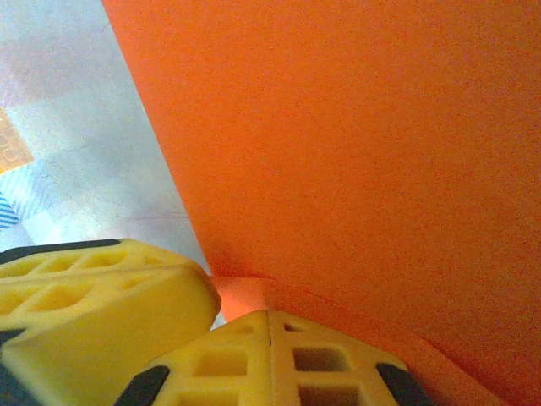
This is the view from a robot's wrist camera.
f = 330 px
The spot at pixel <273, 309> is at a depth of 0.091 m.
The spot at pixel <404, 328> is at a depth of 0.060 m.
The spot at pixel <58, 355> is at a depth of 0.061 m.
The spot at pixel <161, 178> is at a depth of 0.099 m.
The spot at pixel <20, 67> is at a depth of 0.138 m.
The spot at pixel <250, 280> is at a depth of 0.091 m.
